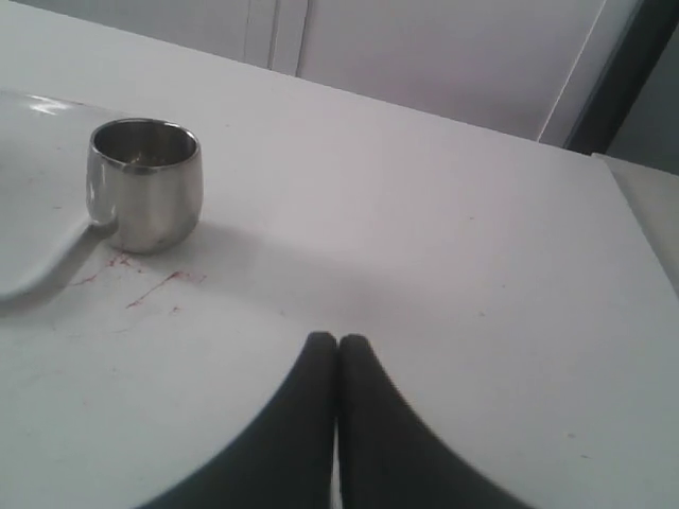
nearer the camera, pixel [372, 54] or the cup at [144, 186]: The cup at [144, 186]
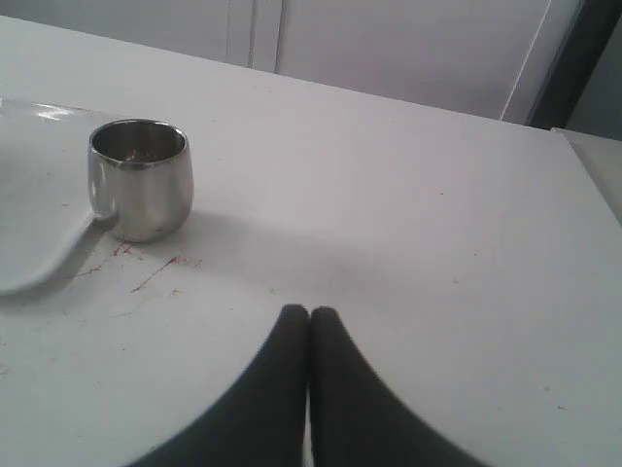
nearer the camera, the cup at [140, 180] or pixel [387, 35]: The cup at [140, 180]
